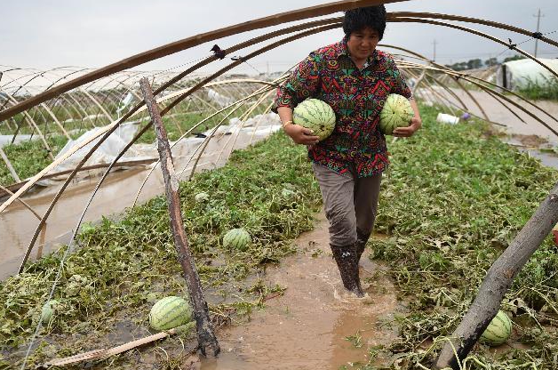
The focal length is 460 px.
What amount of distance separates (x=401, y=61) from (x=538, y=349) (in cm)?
605

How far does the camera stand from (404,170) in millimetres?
7821

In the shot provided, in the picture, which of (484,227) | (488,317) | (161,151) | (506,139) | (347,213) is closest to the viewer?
(488,317)

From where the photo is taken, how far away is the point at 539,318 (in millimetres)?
3360

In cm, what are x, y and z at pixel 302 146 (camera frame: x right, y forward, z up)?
(55, 1086, 89)

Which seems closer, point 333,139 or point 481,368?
point 481,368

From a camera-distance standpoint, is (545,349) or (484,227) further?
(484,227)

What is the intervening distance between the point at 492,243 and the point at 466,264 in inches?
32.0

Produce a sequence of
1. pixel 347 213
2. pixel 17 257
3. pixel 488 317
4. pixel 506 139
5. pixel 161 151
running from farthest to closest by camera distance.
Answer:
pixel 506 139
pixel 17 257
pixel 347 213
pixel 161 151
pixel 488 317

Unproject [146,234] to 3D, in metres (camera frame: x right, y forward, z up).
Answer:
(-1.61, 5.48, -0.60)

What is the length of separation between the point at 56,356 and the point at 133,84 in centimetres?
1402

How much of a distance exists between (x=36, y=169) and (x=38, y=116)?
1495cm

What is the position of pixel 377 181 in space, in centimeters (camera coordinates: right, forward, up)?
(84, 398, 2)

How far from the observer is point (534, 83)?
83.8 feet

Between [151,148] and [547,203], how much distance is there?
1185 centimetres

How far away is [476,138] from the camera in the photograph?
1193 cm

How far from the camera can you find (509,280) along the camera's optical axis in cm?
252

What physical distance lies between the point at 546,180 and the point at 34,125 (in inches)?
457

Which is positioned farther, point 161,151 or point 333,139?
point 333,139

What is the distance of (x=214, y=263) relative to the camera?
488 cm

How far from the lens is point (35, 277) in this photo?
14.7ft

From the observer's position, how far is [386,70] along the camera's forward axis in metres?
3.83

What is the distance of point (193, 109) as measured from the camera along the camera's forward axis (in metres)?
26.8
